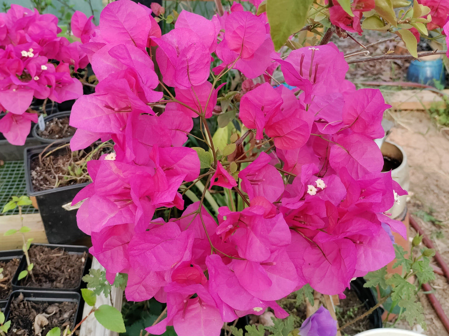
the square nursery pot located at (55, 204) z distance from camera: 26 in
